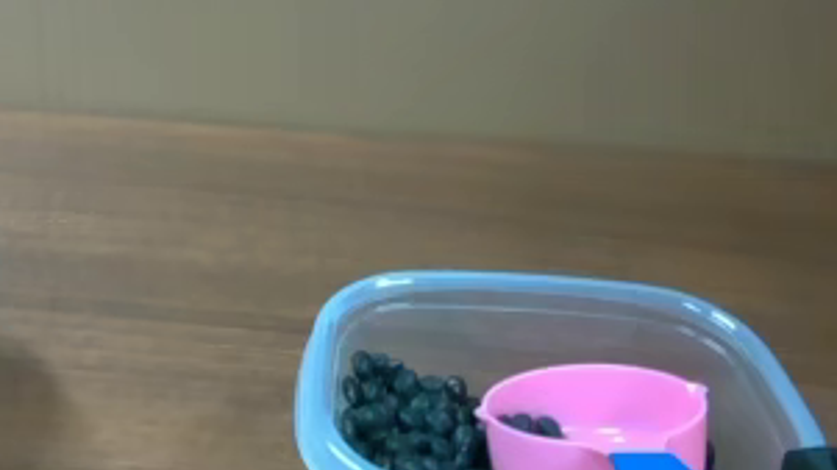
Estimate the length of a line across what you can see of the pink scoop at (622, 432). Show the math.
Physical size ≈ 7.2 cm
Endpoints: (488, 432), (704, 432)
Apparent size = 704 − 488 = 216 px
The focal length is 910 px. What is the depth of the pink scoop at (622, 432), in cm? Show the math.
Distance = focal length × physical size ÷ apparent size = 910 × 7.2 ÷ 216 = 30.3 cm
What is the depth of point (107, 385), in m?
0.38
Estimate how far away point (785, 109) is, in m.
0.63
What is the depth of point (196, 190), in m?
0.55
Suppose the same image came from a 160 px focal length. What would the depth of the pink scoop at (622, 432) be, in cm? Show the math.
Distance = focal length × physical size ÷ apparent size = 160 × 7.2 ÷ 216 = 5.3 cm
